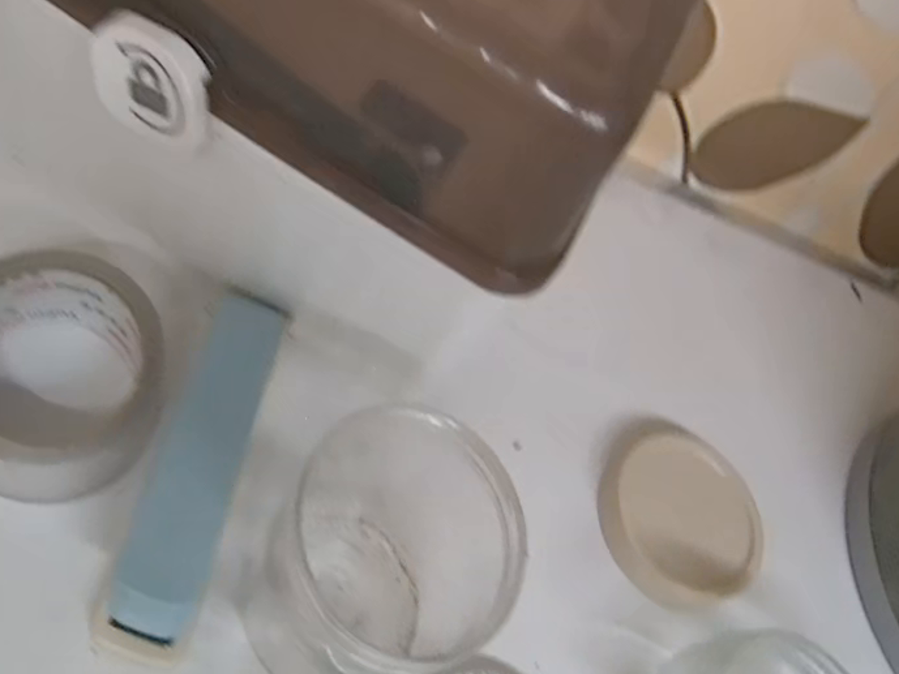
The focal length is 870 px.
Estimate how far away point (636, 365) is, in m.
0.494
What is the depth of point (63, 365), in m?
0.410
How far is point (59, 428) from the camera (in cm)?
39.1
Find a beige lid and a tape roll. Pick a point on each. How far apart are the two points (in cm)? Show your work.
Beige lid: pixel (681, 524), depth ≈ 43.6 cm
Tape roll: pixel (46, 334), depth ≈ 41.5 cm
Gap in the image plane ≈ 32.3 cm
Depth gap = 43.6 − 41.5 = 2.1 cm
Straight-line distance = √(gap in the image plane² + depth gap²) = √(32.3² + 2.1²) = 32.4 cm
